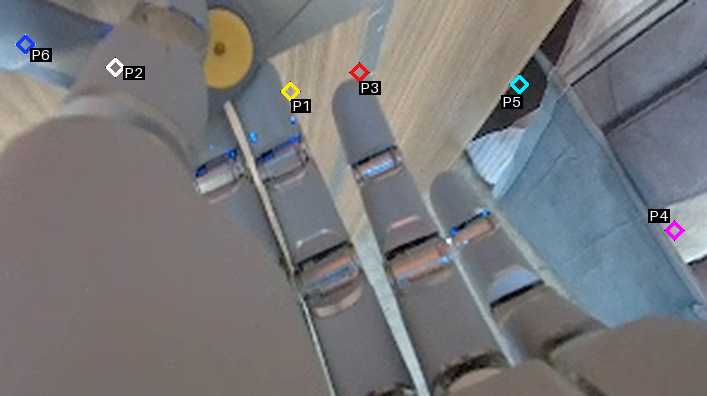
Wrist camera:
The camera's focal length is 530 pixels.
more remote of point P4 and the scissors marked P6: Point P4.
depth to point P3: 363 millimeters.
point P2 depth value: 83 millimeters.
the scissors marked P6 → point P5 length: 629 millimeters.
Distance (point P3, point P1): 62 millimeters.
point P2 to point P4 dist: 606 millimeters.
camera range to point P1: 320 millimeters.
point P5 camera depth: 680 millimeters.
